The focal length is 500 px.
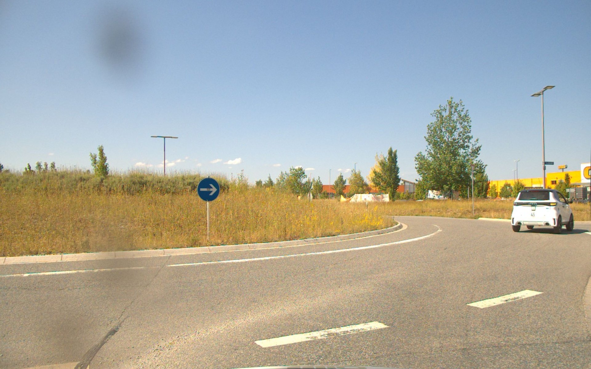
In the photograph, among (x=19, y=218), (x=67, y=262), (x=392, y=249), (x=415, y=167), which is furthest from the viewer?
(x=415, y=167)

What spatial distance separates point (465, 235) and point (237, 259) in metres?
8.40

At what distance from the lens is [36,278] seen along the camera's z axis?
8148mm

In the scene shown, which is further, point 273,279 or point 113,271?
point 113,271

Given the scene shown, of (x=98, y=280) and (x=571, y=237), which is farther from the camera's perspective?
(x=571, y=237)

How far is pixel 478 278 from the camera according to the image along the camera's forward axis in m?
8.03

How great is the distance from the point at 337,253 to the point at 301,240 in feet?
7.09

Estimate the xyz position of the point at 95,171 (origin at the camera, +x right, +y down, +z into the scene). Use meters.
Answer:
(-8.47, -0.41, 20.58)

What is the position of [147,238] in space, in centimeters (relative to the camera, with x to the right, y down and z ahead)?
(-359, 127, 1166)

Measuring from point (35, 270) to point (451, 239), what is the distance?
406 inches

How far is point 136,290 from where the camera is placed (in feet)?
23.2

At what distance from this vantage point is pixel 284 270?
8.72 metres

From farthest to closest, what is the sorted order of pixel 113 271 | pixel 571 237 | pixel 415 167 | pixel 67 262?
pixel 415 167
pixel 571 237
pixel 67 262
pixel 113 271

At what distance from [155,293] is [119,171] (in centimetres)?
1206

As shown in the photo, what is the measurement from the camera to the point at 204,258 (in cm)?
1019

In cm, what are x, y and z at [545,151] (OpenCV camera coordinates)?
(1381, -159, 2799)

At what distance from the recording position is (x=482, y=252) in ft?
36.4

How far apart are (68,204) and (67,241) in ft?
10.0

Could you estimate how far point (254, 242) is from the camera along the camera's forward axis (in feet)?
40.2

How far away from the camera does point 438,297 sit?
6.71 meters

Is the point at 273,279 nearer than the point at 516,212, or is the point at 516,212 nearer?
the point at 273,279

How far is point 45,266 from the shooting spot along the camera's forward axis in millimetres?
9315

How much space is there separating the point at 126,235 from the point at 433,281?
27.4ft
